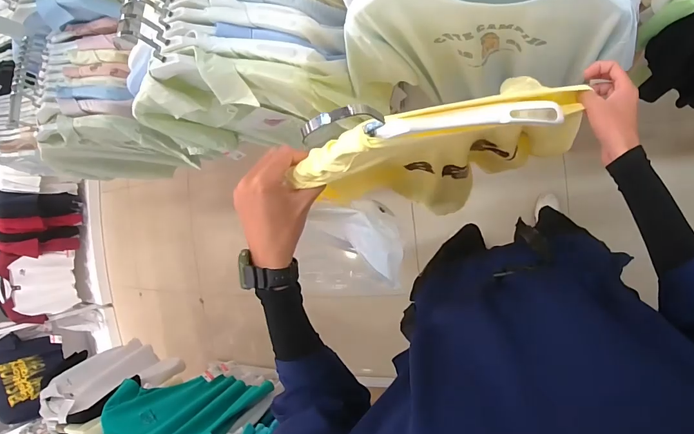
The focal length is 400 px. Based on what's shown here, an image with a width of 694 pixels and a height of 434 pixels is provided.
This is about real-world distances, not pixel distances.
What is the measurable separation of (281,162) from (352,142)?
0.320ft

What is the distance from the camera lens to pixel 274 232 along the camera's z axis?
1.275ft

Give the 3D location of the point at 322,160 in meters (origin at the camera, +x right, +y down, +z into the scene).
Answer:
(-0.025, -0.053, 0.379)

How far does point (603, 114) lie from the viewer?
339 millimetres

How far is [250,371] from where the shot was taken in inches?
57.41

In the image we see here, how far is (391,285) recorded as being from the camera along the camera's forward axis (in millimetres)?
528

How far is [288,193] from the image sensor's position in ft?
1.313

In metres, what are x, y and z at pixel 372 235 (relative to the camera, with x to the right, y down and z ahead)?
(0.031, 0.022, 0.477)

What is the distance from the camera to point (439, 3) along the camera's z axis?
463 millimetres

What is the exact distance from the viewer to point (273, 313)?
44.0 cm

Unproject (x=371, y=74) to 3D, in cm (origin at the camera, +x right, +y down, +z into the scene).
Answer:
(3.4, -24.7, 66.7)

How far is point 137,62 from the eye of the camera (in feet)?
2.029

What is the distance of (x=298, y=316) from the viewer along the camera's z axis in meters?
0.445

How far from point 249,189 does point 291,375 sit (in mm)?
221
